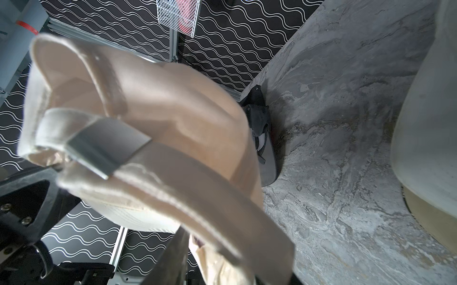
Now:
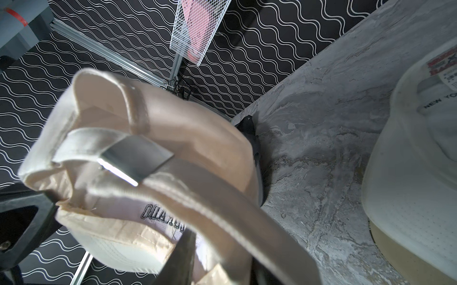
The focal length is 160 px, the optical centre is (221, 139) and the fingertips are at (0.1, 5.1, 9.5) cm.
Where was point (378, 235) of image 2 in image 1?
[415, 203]
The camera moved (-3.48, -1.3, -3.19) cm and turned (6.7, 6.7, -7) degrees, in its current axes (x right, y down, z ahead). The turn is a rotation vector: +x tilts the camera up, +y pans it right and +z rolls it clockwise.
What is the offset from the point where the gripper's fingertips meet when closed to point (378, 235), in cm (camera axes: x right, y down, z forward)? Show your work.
Match in image 1: (415, 203)
Lens distortion: small
Corrected for the turn = (415, 203) rotated by (-6.7, -6.7, 7) degrees = (375, 238)
Parallax in x = 375 - 378 = -3 px, too small to triangulate
Estimated depth ~ 20.4 cm
Right of the camera ~ 20.1 cm
Down from the camera ~ 11.5 cm
From the fingertips = (right, down, depth) - fingertips = (20.1, 11.5, 20.4) - (0.1, 5.1, 9.5) = (20.0, 6.4, 10.9) cm
Would closing now pinch that exact spot? no
